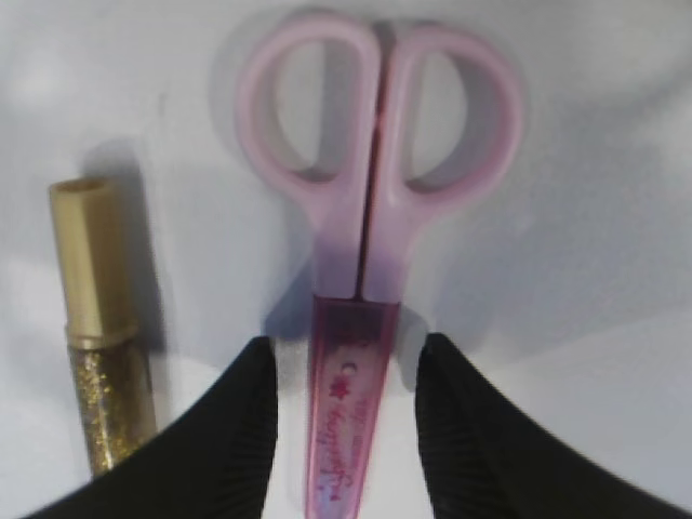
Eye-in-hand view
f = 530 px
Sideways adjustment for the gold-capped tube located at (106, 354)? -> 48 millimetres to the left.
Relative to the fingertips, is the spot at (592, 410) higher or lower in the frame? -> Lower.
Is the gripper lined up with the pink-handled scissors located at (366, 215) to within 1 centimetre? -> No.
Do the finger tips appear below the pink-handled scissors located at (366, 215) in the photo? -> Yes.
